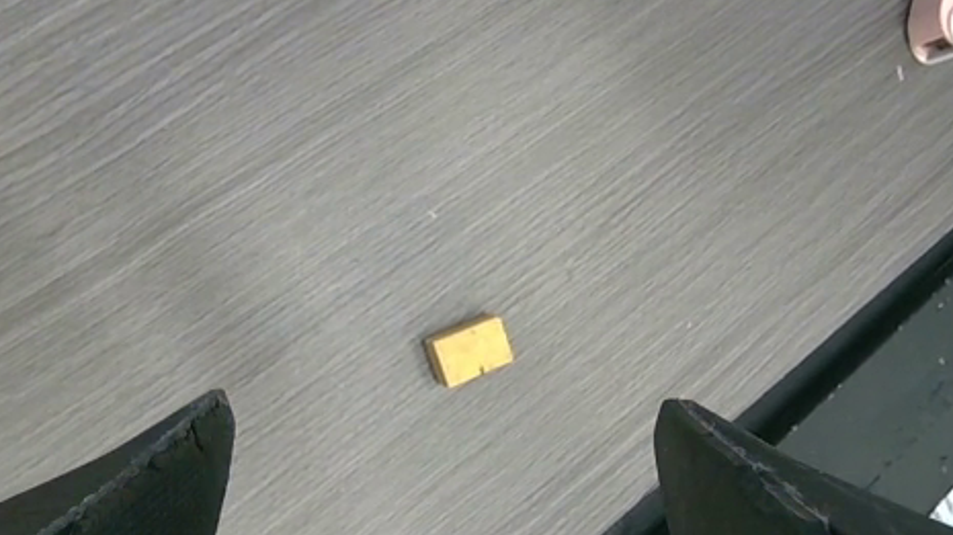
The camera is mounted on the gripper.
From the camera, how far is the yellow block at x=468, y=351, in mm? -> Maybe 344 mm.
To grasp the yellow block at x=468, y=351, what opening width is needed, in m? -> Maybe 0.023 m.
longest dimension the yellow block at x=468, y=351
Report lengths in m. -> 0.036 m.
